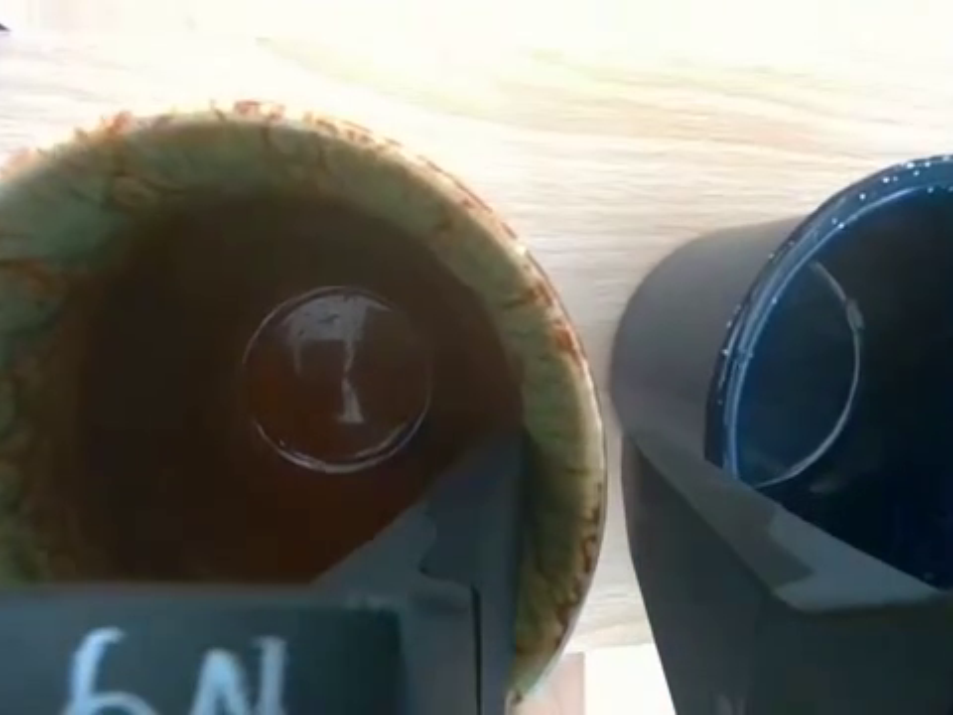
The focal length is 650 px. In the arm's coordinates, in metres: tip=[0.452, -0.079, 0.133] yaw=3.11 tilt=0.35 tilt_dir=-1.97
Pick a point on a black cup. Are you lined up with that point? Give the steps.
Black cup: at (898, 378)
Going straight down, the gripper lands at: (560, 461)
Error right in the picture ≈ 0.119 m
Error up in the picture ≈ 0.008 m
Picture right, in the arm's axes = (cos(yaw), sin(yaw)) = (cos(3.11), sin(3.11)) = (-1.000, 0.032)
Picture up, in the arm's axes = (-sin(yaw), cos(yaw)) = (-0.032, -1.000)
Move = error right · picture right + error up · picture up = 0.119 · (-1.000, 0.032) + 0.008 · (-0.032, -1.000) = (-0.119, -0.004) m
Target = tip + move = (0.452, -0.079) + (-0.119, -0.004) = (0.333, -0.083) m
Length of the move = √((-0.119)² + (-0.004)²) = 0.119 m
Lined up (within 0.02 m)? 0.119 ≥ 0.02, so no
